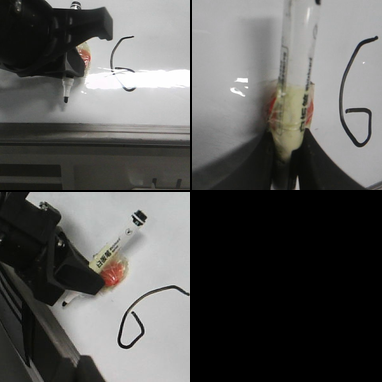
Of the two, the point at (113, 234) and the point at (29, 284), the one nearest the camera is the point at (29, 284).
Of the two, the point at (86, 262) and the point at (31, 270), the one nearest the camera is the point at (31, 270).
As far as I can tell, the point at (108, 246) is 33.4 centimeters from the camera.
The distance between the lens and the point at (146, 352) is 31.7 centimeters.
distance from the point at (182, 316) to the point at (146, 352) is roughly 5.1 centimeters
From where the picture was taken, the point at (182, 316) is about 31.0 centimeters away.
The straight-line distance between the point at (31, 270) and the point at (113, 234) is 11.8 centimeters.
